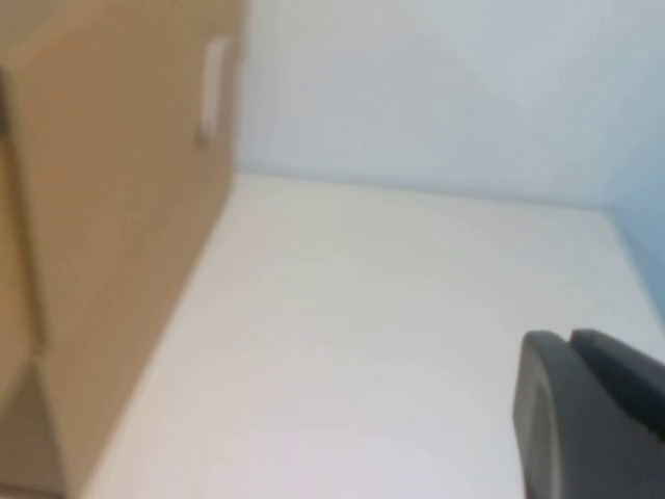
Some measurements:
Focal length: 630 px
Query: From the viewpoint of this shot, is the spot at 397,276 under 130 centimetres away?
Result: yes
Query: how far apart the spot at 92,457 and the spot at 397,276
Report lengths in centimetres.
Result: Roughly 29.8 centimetres.
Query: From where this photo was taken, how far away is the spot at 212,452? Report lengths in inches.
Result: Around 16.4 inches.
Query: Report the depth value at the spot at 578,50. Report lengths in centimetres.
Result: It's 58.3 centimetres away.
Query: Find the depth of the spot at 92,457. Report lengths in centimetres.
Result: Roughly 38.7 centimetres.
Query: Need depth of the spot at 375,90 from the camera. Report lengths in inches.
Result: The camera is 24.4 inches from the spot at 375,90.
